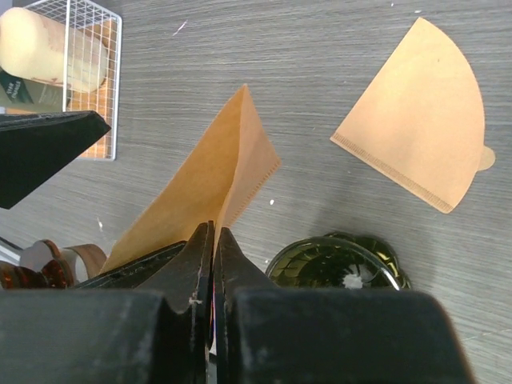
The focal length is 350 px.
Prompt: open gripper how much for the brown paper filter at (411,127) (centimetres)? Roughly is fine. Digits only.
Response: 11

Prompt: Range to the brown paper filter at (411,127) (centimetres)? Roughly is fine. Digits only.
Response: 29

